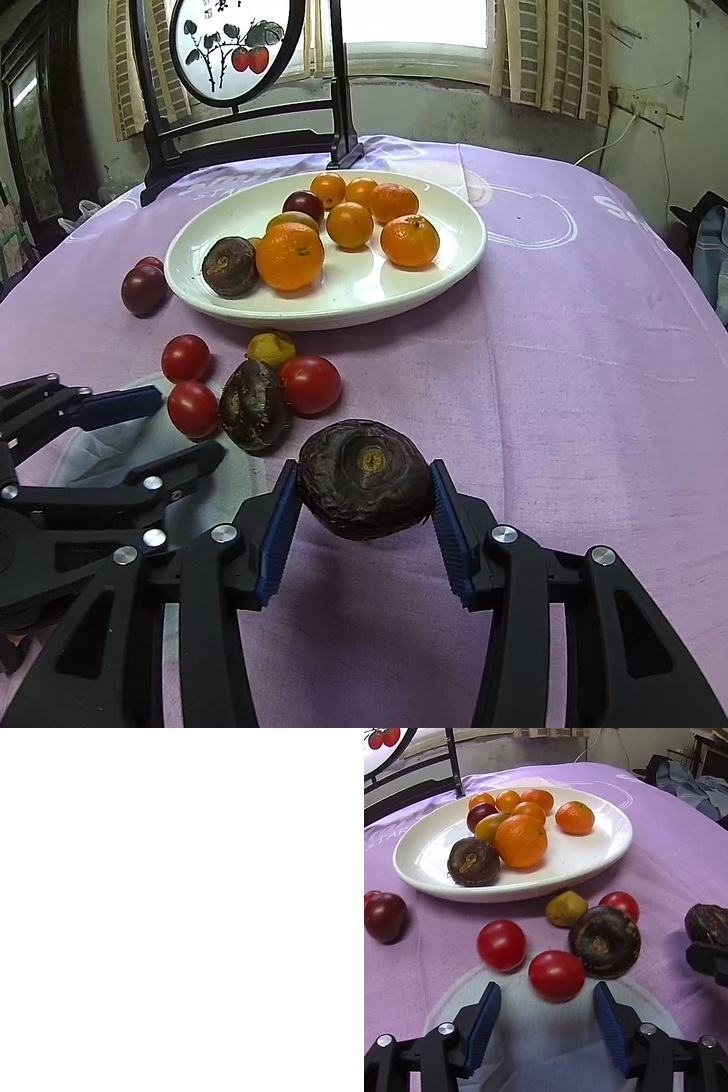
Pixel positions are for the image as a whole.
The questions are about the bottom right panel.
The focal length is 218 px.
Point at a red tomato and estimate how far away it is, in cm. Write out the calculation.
Position in the image: (557, 975)
Edges: (528, 976), (585, 976)
Size in pixels = 585 - 528 = 57 px
Actual size ≈ 3.1 cm
Distance = focal length · actual size / size in pixels = 218 · 3.1 / 57 = 11.9 cm
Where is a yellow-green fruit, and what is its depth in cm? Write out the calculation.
Position in the image: (566, 908)
Edges: (551, 922), (578, 895)
Size in pixels = √((578 - 551)² + (922 - 895)²) = 38 px
Actual size ≈ 2.6 cm
Distance = focal length · actual size / size in pixels = 218 · 2.6 / 38 = 14.9 cm
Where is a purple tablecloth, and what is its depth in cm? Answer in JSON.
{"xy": [691, 870], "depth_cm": 19.3}
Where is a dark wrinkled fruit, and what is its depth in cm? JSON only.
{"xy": [473, 862], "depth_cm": 15.4}
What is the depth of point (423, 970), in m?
0.13
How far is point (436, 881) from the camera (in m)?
0.18
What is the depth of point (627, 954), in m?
0.11
